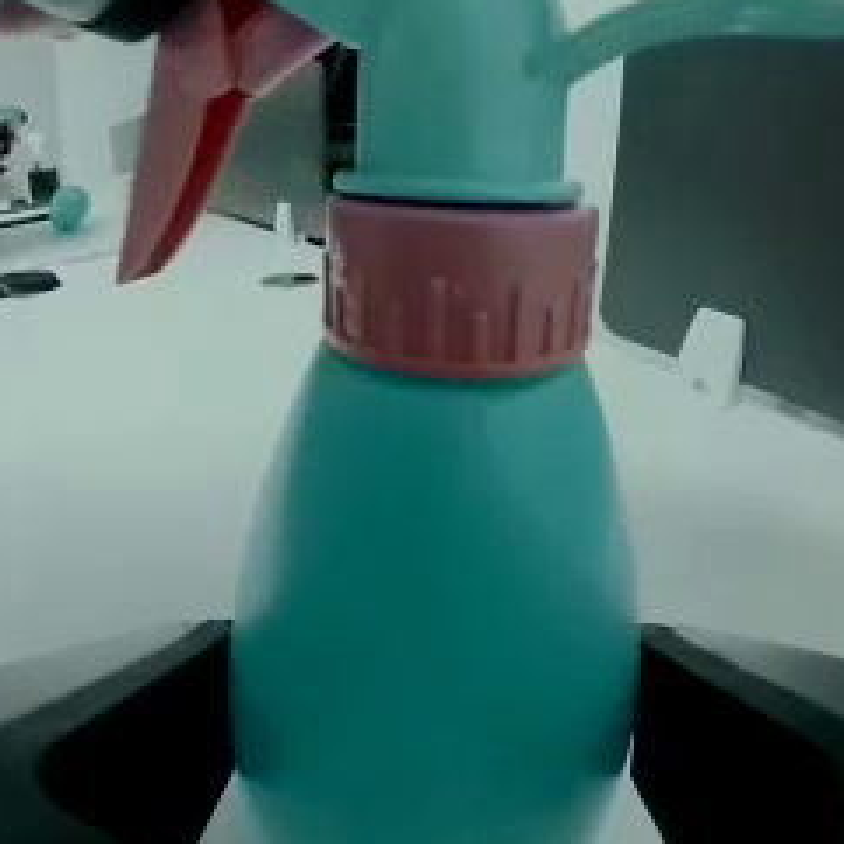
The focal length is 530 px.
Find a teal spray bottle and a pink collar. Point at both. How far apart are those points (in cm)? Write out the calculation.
Teal spray bottle: pixel (436, 607), depth ≈ 6.8 cm
Pink collar: pixel (457, 285), depth ≈ 6.7 cm
Offset in the image plane ≈ 4.4 cm
Depth offset = 6.8 - 6.7 = 0.1 cm
Straight-line distance = √(offset in the image plane² + depth offset²) = √(4.4² + 0.1²) = 4.4 cm
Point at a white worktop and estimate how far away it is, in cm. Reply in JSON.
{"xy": [8, 436], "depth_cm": 26.7}
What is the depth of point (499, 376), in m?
0.070
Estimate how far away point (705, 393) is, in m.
0.317
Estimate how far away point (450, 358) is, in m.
0.069
